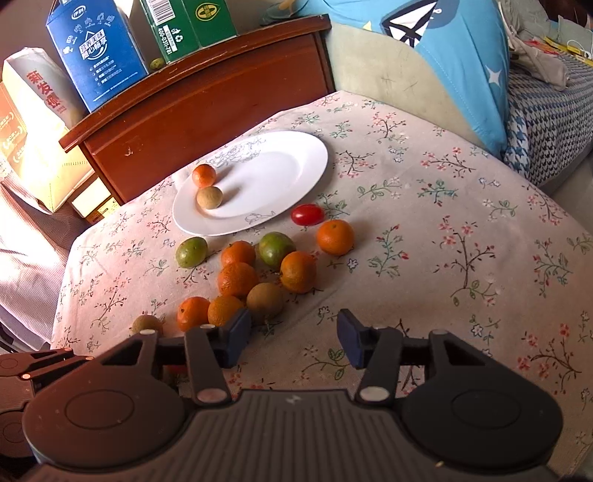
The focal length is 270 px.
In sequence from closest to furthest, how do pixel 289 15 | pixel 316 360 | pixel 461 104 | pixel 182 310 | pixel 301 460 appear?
pixel 301 460, pixel 316 360, pixel 182 310, pixel 461 104, pixel 289 15

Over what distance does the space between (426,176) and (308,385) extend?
0.221 m

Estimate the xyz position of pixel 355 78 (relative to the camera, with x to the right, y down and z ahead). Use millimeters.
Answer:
(107, -290, 395)

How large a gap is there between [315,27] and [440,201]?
0.367m

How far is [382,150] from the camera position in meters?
0.295

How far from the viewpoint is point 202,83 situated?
364 millimetres

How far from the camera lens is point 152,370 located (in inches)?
2.54

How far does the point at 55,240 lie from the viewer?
0.444 meters

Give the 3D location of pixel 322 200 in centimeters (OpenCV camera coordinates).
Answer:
(3.1, -5.0, 27.7)

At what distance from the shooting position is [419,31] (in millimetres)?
219

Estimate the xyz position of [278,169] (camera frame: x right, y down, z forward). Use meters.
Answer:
(-0.017, -0.098, 0.330)

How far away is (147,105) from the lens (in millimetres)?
347

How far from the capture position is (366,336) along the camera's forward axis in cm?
9.4

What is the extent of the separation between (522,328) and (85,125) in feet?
1.856

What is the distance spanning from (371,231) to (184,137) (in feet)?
1.155

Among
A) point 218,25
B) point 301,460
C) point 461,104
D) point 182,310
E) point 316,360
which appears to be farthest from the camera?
point 218,25

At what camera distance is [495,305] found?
0.154 m

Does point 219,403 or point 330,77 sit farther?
point 330,77

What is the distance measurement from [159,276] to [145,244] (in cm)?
7.4

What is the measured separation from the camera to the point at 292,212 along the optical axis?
25.9 centimetres

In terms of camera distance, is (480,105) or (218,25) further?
(218,25)

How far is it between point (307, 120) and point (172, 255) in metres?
0.287

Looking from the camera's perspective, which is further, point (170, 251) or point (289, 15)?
point (289, 15)
